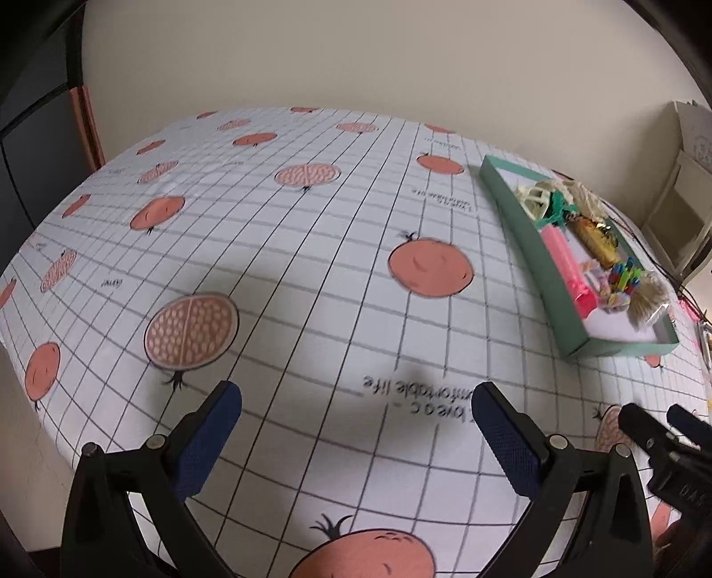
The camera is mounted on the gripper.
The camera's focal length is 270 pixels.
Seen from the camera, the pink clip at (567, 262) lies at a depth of 19 cm.
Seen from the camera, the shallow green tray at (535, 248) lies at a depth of 20 cm.
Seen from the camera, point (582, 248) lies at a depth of 24 cm.
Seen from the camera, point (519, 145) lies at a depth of 46 cm.
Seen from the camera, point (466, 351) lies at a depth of 16 cm.
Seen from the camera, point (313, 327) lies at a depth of 16 cm.
